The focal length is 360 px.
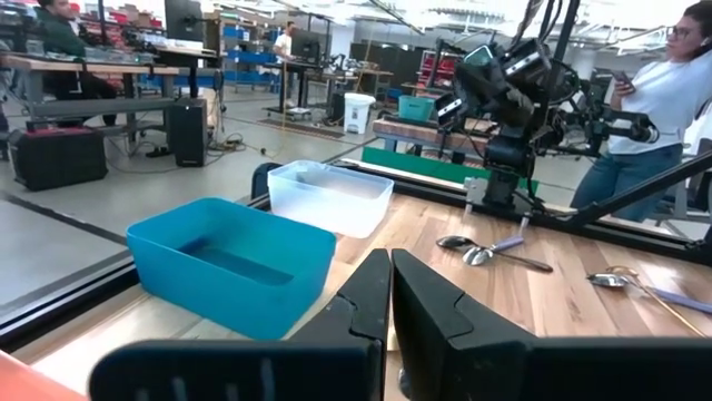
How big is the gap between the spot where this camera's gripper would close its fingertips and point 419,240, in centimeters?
47.4

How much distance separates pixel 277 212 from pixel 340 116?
15.355 feet

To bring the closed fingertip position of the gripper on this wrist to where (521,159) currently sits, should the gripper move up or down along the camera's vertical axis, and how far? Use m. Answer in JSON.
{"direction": "up", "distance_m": 0.099}

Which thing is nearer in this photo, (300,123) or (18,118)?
(18,118)

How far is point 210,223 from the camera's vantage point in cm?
45.8

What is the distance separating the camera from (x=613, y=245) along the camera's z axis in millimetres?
658

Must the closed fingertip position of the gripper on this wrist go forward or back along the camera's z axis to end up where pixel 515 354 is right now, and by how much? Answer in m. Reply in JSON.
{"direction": "back", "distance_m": 0.070}

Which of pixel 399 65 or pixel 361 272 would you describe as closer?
pixel 361 272

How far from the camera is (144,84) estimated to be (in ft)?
11.960

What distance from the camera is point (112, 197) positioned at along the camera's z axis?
2.525 m

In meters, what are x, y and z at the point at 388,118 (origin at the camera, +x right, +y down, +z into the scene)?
(0.154, -0.429, 1.825)

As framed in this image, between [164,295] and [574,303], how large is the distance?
0.483 metres

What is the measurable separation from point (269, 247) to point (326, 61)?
478.1 cm

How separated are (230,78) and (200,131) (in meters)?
2.525

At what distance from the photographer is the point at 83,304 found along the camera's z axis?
0.333m

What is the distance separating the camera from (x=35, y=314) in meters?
0.300

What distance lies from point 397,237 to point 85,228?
2.244 m

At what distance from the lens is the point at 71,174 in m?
2.641

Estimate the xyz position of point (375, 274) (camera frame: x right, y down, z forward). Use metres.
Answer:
(0.004, 0.017, 0.085)

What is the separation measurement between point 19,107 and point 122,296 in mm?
3358

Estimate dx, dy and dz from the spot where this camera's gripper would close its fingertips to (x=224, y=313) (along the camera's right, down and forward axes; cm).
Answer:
(-13.4, 8.3, 22.3)

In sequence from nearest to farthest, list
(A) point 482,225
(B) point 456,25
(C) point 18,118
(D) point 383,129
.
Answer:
1. (A) point 482,225
2. (D) point 383,129
3. (C) point 18,118
4. (B) point 456,25

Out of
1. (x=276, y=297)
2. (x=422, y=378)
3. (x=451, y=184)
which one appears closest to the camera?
(x=422, y=378)

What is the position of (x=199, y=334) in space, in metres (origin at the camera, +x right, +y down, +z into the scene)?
(-0.145, 0.120, 0.327)

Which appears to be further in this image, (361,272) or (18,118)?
(18,118)

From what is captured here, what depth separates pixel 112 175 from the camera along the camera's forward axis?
2.909 meters

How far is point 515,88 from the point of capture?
0.564 m
